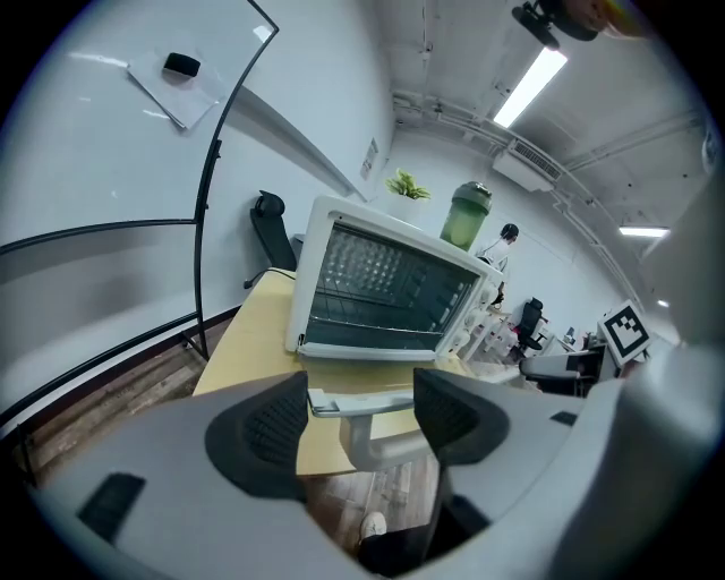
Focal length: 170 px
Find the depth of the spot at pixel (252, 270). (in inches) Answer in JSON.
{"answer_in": 50.4}
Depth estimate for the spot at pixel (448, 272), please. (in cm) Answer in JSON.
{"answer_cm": 40.3}
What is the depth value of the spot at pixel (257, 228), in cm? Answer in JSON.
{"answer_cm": 91.5}
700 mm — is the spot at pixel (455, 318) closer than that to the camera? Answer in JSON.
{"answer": true}
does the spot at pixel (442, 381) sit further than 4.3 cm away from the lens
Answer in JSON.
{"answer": true}
